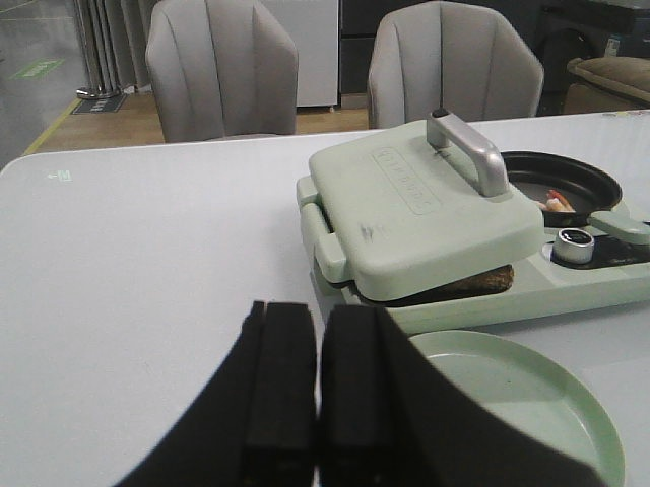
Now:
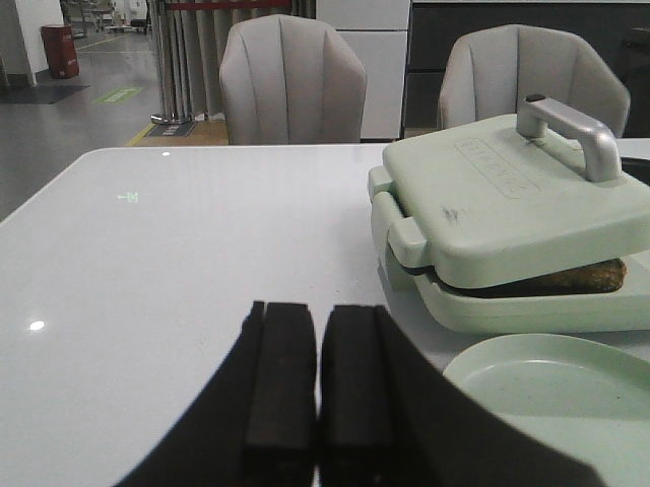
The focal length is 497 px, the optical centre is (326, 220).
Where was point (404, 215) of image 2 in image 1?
[329, 229]
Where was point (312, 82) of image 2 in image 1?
[243, 60]
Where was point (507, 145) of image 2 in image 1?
[417, 156]
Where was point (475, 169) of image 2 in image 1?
[390, 183]
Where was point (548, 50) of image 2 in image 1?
[469, 26]
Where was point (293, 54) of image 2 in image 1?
[221, 31]
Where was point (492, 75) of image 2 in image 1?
[417, 52]
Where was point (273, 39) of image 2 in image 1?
[200, 16]
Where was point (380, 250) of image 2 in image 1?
[310, 258]
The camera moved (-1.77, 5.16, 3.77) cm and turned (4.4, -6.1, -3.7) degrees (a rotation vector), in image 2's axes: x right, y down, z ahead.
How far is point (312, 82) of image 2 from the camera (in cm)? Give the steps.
In image 1: (243, 60)
Lens distortion: small
With the camera's turn undone = (243, 60) rotated by (-4.4, 6.1, 3.7) degrees = (307, 100)
Disparity in y = 100 - 82 = 18 px
Pixels from centre = 100 - 220 = -120 px
Depth = (focal length * move down - pixels from centre * move ahead) / disparity = (497 * 5.16 - (-120) * 3.77) / 18 = (2564.52 - (-452.4)) / 18 = 3016.92 / 18 = 167.6 cm
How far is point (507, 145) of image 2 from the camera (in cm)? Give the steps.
In image 1: (417, 156)
Lens distortion: small
With the camera's turn undone = (417, 156) rotated by (-4.4, 6.1, 3.7) degrees = (475, 201)
Disparity in y = 201 - 145 = 56 px
Pixels from centre = 201 - 220 = -19 px
Depth = (focal length * move down - pixels from centre * move ahead) / disparity = (497 * 5.16 - (-19) * 3.77) / 56 = (2564.52 - (-71.63)) / 56 = 2636.15 / 56 = 47.1 cm
